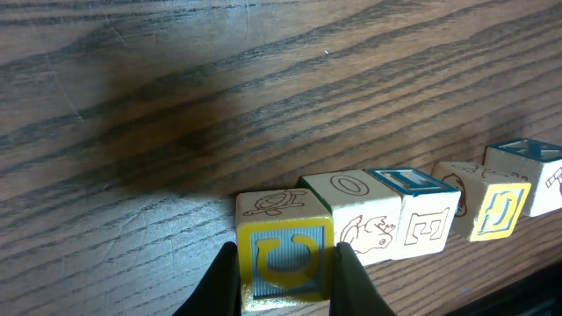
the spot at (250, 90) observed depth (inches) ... 4.2
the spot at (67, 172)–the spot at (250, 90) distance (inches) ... 2.7
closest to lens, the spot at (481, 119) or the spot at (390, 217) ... spot at (390, 217)
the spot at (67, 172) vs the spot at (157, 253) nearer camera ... spot at (67, 172)
